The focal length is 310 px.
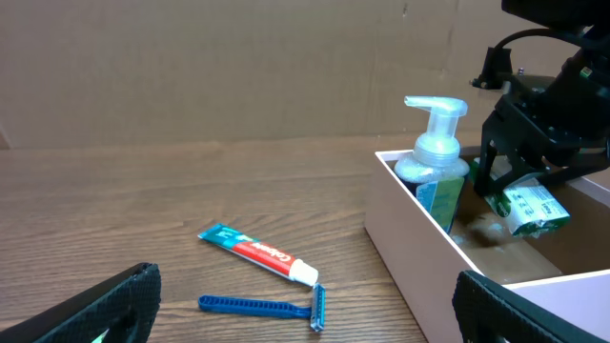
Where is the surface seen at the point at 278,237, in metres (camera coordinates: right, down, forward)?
(-0.032, 0.077, 0.366)

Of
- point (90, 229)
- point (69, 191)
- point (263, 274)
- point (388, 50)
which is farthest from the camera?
point (388, 50)

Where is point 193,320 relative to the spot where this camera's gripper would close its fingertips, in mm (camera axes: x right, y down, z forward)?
(-98, 96, 174)

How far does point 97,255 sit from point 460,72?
667 millimetres

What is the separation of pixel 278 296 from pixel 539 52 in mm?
686

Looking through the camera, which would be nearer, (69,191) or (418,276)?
(418,276)

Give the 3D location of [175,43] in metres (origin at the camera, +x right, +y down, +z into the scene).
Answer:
(-0.215, -0.213, 0.509)

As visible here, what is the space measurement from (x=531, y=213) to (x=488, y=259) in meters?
0.085

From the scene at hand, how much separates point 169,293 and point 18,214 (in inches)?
10.44

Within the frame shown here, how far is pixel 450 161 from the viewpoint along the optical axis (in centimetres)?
29.9

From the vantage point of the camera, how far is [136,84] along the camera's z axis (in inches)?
20.91

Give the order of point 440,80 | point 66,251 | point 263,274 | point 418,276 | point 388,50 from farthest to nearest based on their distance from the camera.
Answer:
point 440,80 → point 388,50 → point 66,251 → point 263,274 → point 418,276

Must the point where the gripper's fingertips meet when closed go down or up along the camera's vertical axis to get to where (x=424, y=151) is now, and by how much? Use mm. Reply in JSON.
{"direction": "up", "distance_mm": 54}

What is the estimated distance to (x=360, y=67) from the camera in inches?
22.62

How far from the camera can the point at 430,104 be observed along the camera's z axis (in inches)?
11.13

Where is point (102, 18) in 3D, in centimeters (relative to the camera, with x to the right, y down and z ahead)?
(-31.6, -23.9, 47.6)

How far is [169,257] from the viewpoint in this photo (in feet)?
1.097

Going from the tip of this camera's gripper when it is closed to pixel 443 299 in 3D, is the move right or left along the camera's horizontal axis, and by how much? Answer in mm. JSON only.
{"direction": "right", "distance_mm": 103}

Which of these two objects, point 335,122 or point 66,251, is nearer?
point 66,251

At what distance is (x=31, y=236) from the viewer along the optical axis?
1.175 ft

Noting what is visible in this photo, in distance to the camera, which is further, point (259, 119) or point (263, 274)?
point (259, 119)

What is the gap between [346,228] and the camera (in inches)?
15.14

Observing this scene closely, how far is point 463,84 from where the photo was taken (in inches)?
24.51

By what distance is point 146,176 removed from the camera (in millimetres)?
480

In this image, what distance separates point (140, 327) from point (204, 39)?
1.697ft

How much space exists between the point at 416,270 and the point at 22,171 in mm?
600

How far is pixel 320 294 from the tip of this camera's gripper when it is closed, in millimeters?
199
